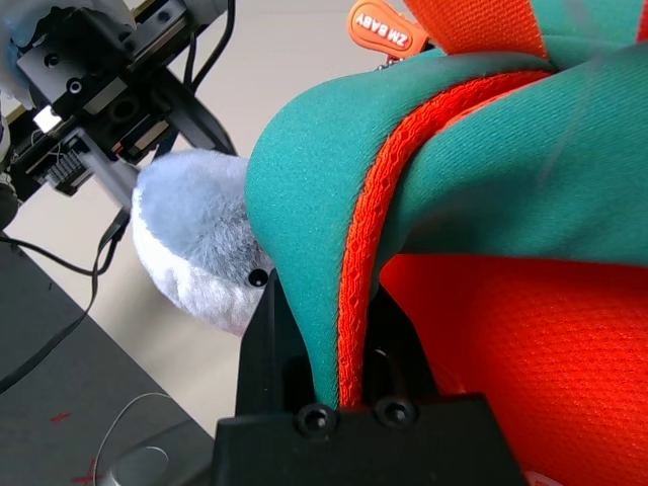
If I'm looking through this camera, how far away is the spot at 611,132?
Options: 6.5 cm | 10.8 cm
6.5 cm
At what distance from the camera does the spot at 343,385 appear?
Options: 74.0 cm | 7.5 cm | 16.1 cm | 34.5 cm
7.5 cm
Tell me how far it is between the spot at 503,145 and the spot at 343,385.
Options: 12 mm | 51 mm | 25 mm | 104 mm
51 mm
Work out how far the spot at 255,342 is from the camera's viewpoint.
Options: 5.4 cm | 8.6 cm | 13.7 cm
8.6 cm
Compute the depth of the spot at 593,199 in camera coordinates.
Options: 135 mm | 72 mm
72 mm
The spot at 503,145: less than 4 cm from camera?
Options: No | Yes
No
